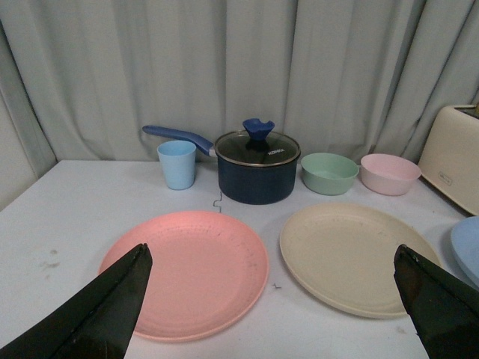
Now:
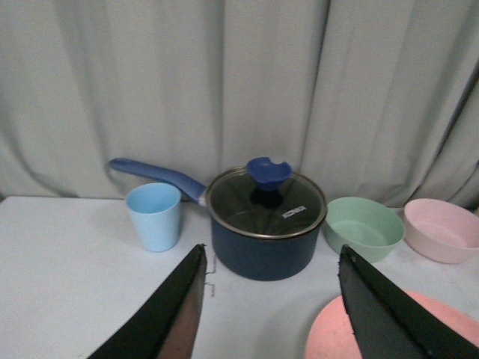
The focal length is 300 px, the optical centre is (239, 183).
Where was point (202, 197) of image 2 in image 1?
[211, 149]
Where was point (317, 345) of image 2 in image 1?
[290, 229]
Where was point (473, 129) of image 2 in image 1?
[406, 98]
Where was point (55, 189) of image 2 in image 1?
[98, 153]
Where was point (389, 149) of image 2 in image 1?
[348, 115]
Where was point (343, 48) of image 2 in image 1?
[307, 40]
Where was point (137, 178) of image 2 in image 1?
[162, 139]
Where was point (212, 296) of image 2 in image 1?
[220, 212]
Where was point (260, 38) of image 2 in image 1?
[250, 34]
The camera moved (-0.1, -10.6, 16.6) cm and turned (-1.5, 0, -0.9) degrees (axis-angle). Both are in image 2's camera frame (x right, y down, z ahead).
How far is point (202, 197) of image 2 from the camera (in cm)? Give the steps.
In image 1: (211, 149)
Lens distortion: small
Corrected for the turn = (211, 149) rotated by (1.5, 0, 0.9) degrees = (212, 141)
Shift in y = 141 − 197 = -56 px
Pixels from centre = 141 − 183 = -42 px
Depth = (focal length × move down − pixels from centre × move ahead) / shift = (300 × (-10.6) − (-42) × 16.6) / (-56) = (-3180 − (-697.2)) / (-56) = -2482.8 / (-56) = 44.3 cm
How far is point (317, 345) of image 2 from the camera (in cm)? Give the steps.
In image 1: (290, 229)
Lens distortion: small
Corrected for the turn = (290, 229) rotated by (1.5, 0, 0.9) degrees = (289, 222)
Shift in y = 222 − 345 = -123 px
Pixels from centre = 222 − 183 = 39 px
Depth = (focal length × move down − pixels from centre × move ahead) / shift = (300 × (-10.6) − 39 × 16.6) / (-123) = (-3180 − 647.4) / (-123) = -3827.4 / (-123) = 31.1 cm
